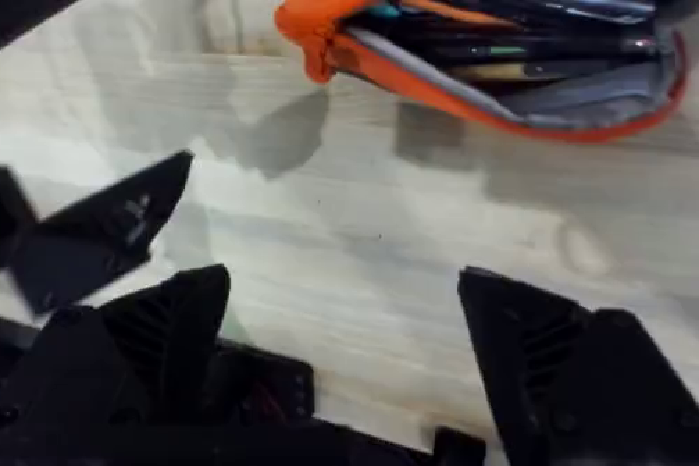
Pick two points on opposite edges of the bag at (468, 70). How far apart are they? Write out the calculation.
Actual size: about 20.0 cm
Edges: (305, 70), (688, 70)
Apparent size = 688 - 305 = 383 px
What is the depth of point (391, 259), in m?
0.424
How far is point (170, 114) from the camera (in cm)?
45.2
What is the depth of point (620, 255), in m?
0.348
